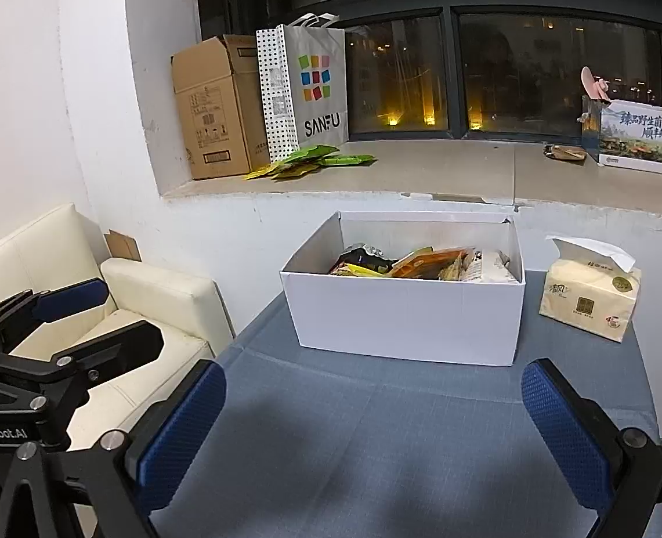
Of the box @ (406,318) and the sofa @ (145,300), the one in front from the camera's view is the box.
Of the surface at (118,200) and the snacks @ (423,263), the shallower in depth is the snacks @ (423,263).
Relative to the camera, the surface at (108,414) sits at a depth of 734 mm.
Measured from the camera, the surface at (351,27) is 999 mm away.
